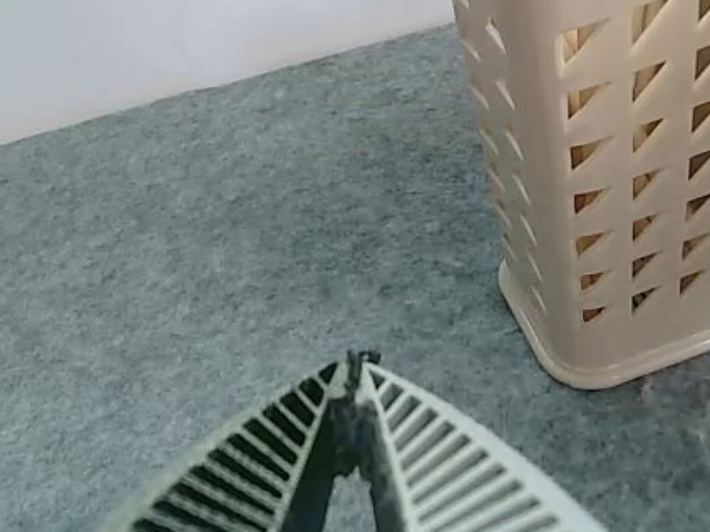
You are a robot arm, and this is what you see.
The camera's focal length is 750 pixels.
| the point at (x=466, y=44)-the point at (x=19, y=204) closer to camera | the point at (x=466, y=44) |
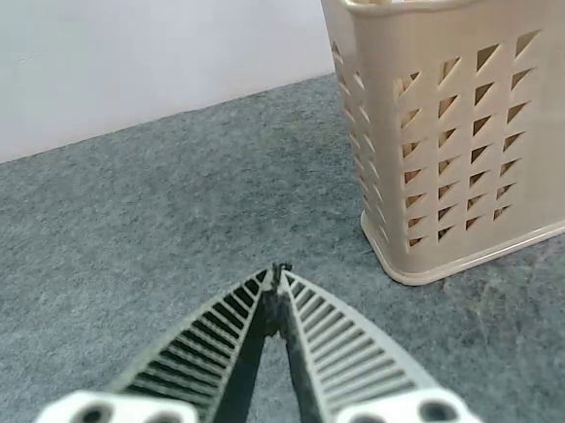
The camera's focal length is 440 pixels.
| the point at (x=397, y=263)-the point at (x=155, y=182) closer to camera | the point at (x=397, y=263) |
